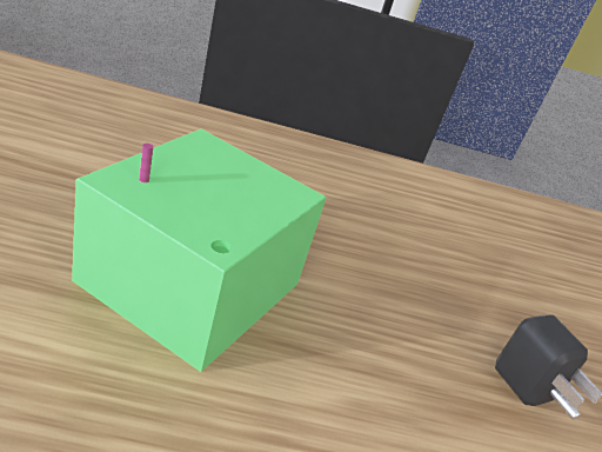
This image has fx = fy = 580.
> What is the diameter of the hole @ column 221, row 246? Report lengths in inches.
0.3 inches.
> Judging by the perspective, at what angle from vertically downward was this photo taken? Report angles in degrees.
56 deg.
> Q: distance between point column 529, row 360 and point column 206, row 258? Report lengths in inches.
6.3 inches.
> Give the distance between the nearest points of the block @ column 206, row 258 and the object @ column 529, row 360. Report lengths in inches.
4.3 inches.
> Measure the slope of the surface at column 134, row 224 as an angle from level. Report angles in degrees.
89 deg.
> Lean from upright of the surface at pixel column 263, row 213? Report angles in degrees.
90 deg.
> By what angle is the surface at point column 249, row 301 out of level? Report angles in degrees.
90 deg.
